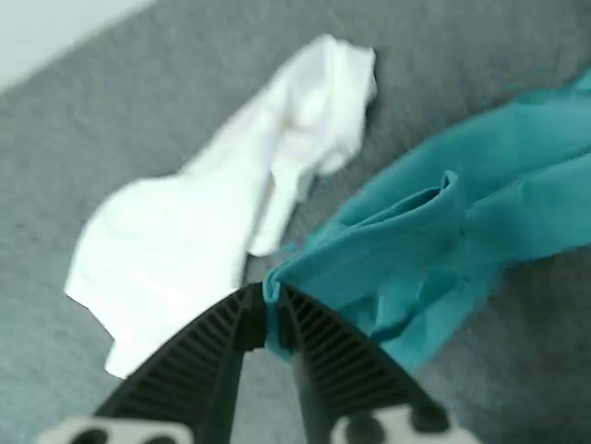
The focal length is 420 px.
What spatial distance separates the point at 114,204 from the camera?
1.170 feet

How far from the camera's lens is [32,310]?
39.0 cm

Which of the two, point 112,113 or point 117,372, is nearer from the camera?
point 117,372

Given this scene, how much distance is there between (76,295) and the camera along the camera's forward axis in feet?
1.19

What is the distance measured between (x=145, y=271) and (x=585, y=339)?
309 mm

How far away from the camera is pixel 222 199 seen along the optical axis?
30.0 cm

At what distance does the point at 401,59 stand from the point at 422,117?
5.3 cm

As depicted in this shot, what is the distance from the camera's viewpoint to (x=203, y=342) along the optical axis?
0.333 feet

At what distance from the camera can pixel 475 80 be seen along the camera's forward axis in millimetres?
308

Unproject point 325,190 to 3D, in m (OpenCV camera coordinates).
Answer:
(0.025, -0.026, 0.326)

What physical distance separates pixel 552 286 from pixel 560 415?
0.256 ft

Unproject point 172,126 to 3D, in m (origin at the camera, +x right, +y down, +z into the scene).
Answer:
(-0.111, -0.089, 0.383)

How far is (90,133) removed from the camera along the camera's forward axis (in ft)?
1.35

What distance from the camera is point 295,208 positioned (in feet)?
1.08

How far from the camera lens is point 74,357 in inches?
14.40

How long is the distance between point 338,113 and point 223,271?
143 mm

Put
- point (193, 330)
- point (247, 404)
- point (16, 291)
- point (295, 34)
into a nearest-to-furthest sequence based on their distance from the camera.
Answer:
point (193, 330), point (247, 404), point (295, 34), point (16, 291)

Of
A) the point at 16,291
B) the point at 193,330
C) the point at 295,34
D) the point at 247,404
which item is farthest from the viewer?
the point at 16,291

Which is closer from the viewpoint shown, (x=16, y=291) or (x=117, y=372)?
(x=117, y=372)

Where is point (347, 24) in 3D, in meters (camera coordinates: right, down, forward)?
(0.046, -0.166, 0.351)

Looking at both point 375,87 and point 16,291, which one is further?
point 16,291

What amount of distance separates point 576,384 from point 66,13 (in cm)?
52.2

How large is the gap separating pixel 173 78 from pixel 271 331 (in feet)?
1.10
